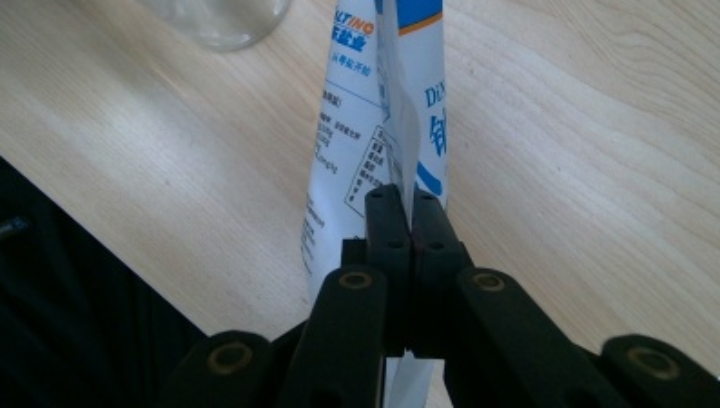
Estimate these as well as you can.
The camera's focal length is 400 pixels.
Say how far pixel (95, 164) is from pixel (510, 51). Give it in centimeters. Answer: 24.5
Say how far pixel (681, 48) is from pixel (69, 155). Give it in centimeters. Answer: 35.1
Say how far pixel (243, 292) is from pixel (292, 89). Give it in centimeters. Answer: 12.0
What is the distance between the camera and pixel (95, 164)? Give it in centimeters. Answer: 22.8
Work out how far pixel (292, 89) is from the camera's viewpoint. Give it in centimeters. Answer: 22.2
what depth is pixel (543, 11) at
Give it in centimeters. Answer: 21.7
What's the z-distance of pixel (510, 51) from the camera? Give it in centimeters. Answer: 21.8
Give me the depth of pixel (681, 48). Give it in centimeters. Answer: 21.6
